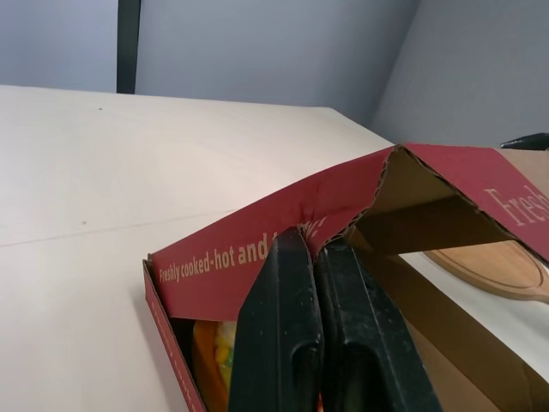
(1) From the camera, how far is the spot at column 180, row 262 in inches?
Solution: 7.1 in
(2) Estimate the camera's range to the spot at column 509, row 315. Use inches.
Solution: 14.7 in
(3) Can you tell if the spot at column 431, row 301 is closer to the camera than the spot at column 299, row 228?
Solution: No
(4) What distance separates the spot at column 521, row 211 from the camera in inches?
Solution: 3.5 in
